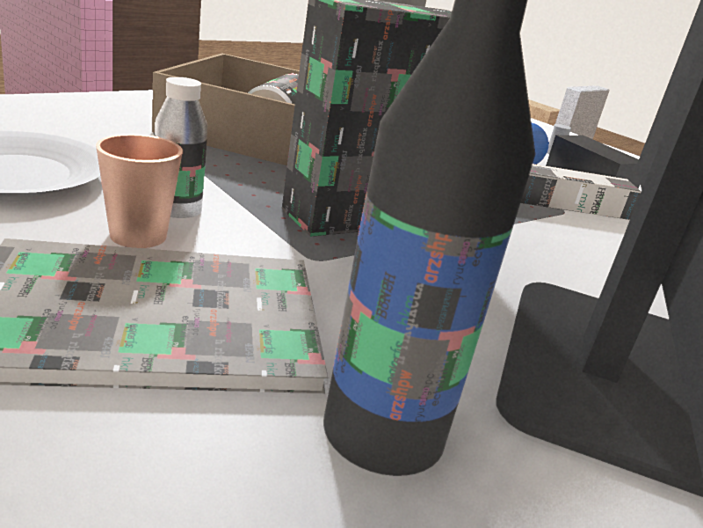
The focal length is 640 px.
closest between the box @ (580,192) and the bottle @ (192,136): bottle
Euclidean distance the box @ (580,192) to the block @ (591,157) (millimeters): 135
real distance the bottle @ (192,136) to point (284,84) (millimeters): 274
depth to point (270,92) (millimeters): 790
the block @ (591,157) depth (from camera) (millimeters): 912
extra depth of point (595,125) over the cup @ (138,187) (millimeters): 2213
